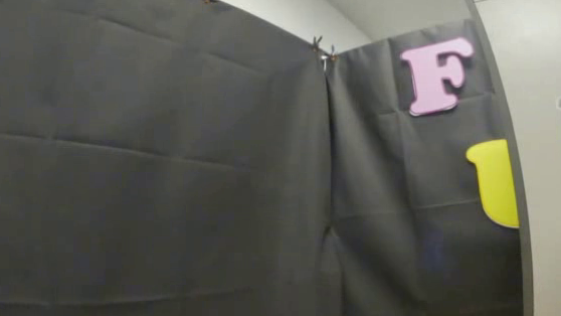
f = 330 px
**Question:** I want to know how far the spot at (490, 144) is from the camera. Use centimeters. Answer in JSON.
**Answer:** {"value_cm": 93.3}

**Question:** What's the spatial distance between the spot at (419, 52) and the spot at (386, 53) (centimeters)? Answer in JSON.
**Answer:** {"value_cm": 15.5}

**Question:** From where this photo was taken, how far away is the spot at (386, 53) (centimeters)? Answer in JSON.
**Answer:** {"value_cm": 132.7}

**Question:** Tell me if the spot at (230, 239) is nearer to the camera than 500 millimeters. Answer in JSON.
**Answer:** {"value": false}

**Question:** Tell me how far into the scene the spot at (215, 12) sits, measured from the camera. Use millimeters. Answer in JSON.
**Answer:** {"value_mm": 1053}

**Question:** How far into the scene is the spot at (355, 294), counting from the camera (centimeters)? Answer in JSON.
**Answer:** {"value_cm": 112.7}

